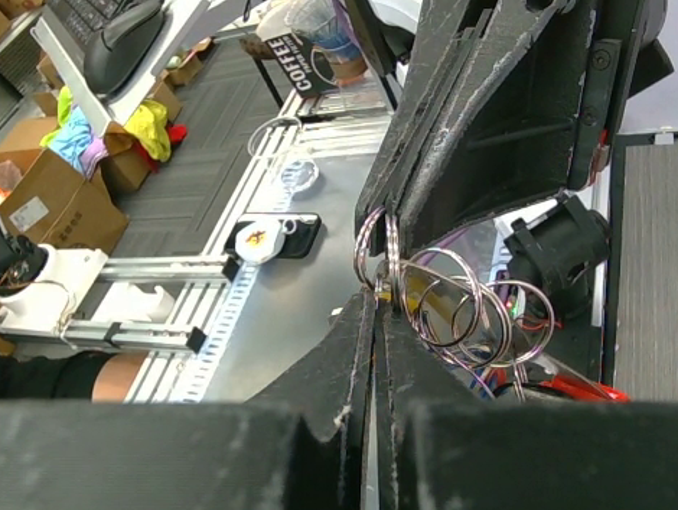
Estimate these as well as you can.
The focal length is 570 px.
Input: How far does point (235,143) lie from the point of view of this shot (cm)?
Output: 252.9 centimetres
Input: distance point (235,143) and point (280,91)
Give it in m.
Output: 0.719 metres
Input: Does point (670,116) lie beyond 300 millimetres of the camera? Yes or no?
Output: yes
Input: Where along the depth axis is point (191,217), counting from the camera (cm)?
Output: 232.6 centimetres
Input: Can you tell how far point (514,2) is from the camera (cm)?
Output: 15.0 centimetres
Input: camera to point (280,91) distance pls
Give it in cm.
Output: 186.1 centimetres
